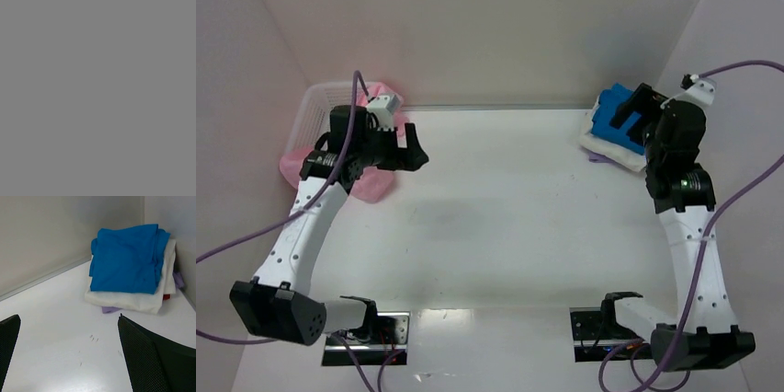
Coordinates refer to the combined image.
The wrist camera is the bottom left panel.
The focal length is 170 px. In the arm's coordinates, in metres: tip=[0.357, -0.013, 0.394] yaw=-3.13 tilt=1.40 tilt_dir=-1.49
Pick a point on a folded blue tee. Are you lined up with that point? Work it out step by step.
Folded blue tee: pixel (127, 256)
Spot straight below the gripper: (122, 368)
Error right in the picture ≈ 0.062 m
Error up in the picture ≈ 0.274 m
Picture right, in the arm's axes = (cos(yaw), sin(yaw)) = (cos(-3.13), sin(-3.13)) = (-1.000, -0.012)
Picture up, in the arm's axes = (-sin(yaw), cos(yaw)) = (0.012, -1.000)
Move = error right · picture right + error up · picture up = 0.062 · (-1.000, -0.012) + 0.274 · (0.012, -1.000) = (-0.059, -0.275) m
Goal = tip + move = (0.357, -0.013) + (-0.059, -0.275) = (0.298, -0.288) m
Distance to move = √((-0.059)² + (-0.275)²) = 0.281 m
Lined up (within 0.02 m)? 0.281 ≥ 0.02, so no
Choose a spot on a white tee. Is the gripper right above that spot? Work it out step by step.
White tee: pixel (139, 299)
Spot straight below the gripper: (122, 368)
Error right in the picture ≈ 0.075 m
Error up in the picture ≈ 0.162 m
Picture right, in the arm's axes = (cos(yaw), sin(yaw)) = (cos(-3.13), sin(-3.13)) = (-1.000, -0.012)
Picture up, in the arm's axes = (-sin(yaw), cos(yaw)) = (0.012, -1.000)
Move = error right · picture right + error up · picture up = 0.075 · (-1.000, -0.012) + 0.162 · (0.012, -1.000) = (-0.073, -0.163) m
Goal = tip + move = (0.357, -0.013) + (-0.073, -0.163) = (0.284, -0.176) m
Distance to move = √((-0.073)² + (-0.163)²) = 0.179 m
Lined up (within 0.02 m)? 0.179 ≥ 0.02, so no
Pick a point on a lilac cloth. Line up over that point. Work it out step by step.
Lilac cloth: pixel (110, 309)
Spot straight below the gripper: (122, 368)
Error right in the picture ≈ -0.013 m
Error up in the picture ≈ 0.170 m
Picture right, in the arm's axes = (cos(yaw), sin(yaw)) = (cos(-3.13), sin(-3.13)) = (-1.000, -0.012)
Picture up, in the arm's axes = (-sin(yaw), cos(yaw)) = (0.012, -1.000)
Move = error right · picture right + error up · picture up = -0.013 · (-1.000, -0.012) + 0.170 · (0.012, -1.000) = (0.015, -0.170) m
Goal = tip + move = (0.357, -0.013) + (0.015, -0.170) = (0.372, -0.183) m
Distance to move = √(0.015² + (-0.170)²) = 0.171 m
Lined up before moving (within 0.02 m)? 0.171 ≥ 0.02, so no
